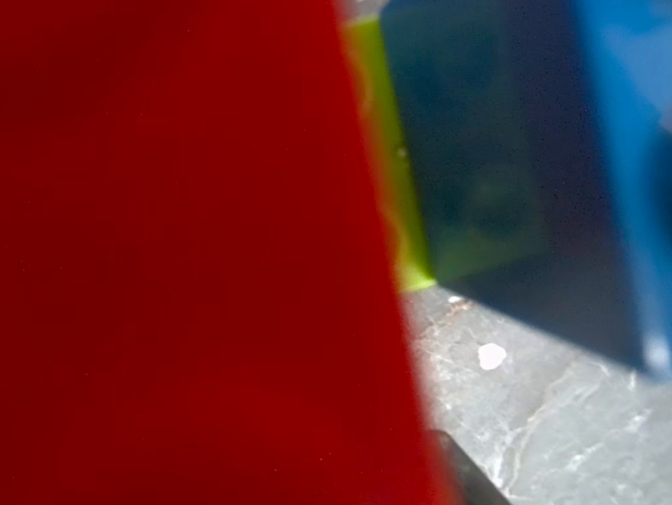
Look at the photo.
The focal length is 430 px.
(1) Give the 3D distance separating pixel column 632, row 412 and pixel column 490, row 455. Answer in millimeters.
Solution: 46
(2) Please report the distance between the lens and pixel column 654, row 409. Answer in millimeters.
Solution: 145
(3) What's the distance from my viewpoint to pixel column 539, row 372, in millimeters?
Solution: 133
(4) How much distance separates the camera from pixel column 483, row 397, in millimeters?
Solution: 129
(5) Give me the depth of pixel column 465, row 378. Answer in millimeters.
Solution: 127
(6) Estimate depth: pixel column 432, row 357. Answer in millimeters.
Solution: 123
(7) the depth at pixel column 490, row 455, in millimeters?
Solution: 131
